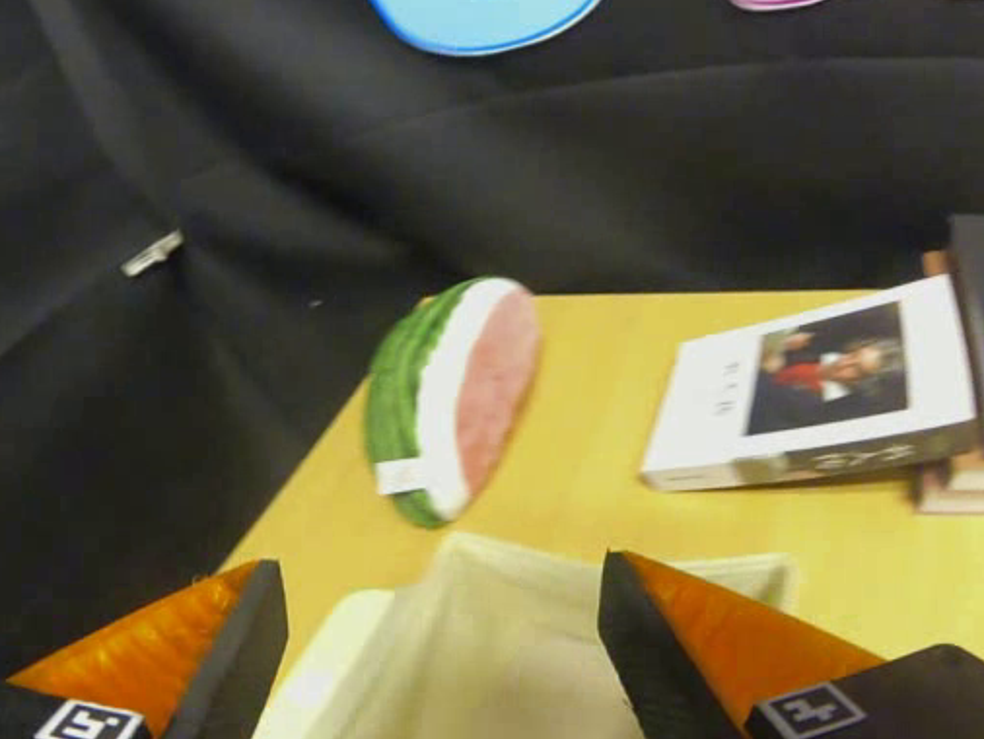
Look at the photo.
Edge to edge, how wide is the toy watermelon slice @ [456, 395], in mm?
158 millimeters.
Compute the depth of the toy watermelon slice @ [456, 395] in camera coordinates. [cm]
58.8 centimeters.
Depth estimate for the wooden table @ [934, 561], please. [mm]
338 millimeters.
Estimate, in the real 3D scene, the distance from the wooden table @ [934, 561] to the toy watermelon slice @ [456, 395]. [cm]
45.5 centimeters.
